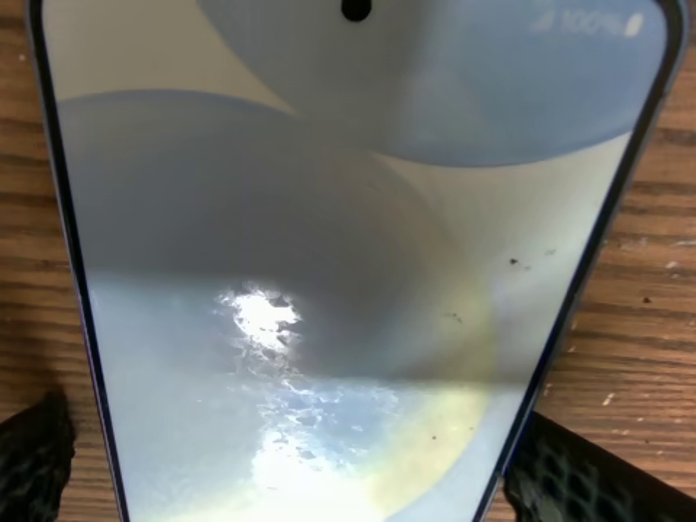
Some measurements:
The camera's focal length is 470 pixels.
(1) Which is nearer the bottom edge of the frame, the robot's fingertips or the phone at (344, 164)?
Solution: the robot's fingertips
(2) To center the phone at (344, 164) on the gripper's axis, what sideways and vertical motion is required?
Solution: right 0.9 cm, up 5.5 cm
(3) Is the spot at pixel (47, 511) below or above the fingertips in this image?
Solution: below
